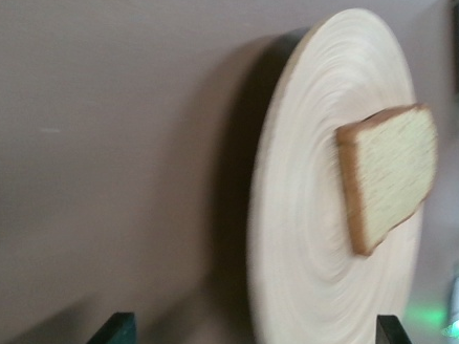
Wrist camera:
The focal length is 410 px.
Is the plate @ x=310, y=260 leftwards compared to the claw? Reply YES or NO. NO
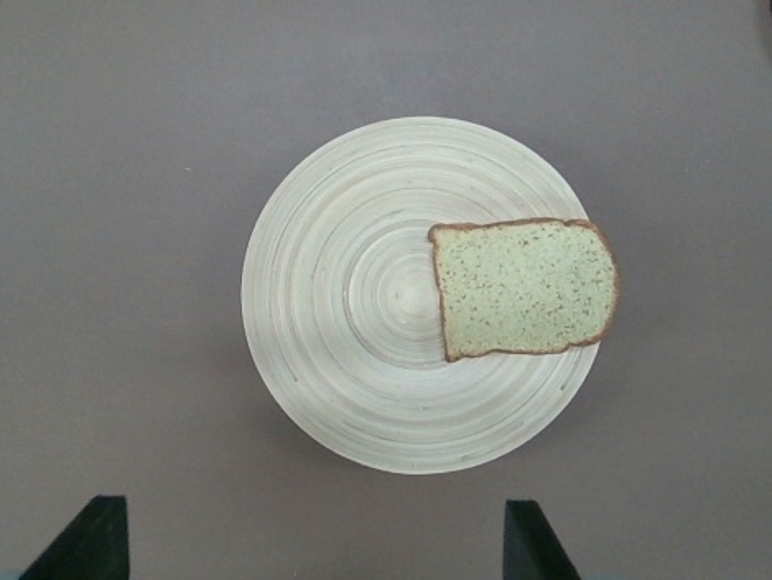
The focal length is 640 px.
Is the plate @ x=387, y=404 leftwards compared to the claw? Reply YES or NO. NO
